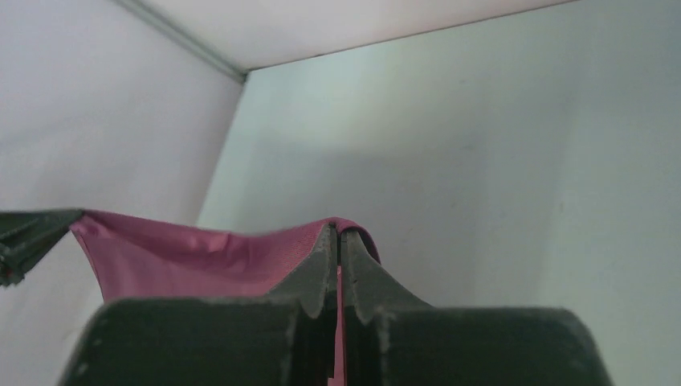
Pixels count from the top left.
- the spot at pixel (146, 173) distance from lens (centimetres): 70.2
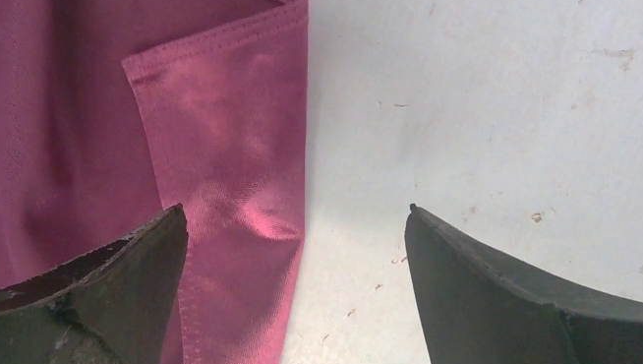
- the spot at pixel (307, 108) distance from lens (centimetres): 16.1
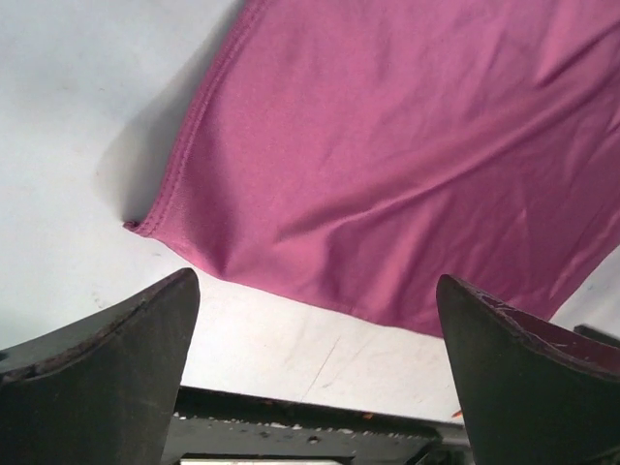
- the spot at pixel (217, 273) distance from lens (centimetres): 22.6
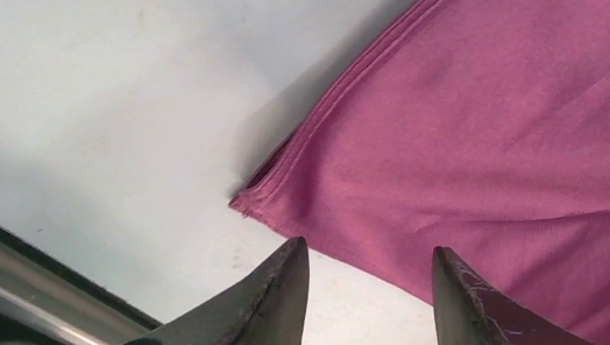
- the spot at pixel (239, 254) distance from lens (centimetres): 20.7
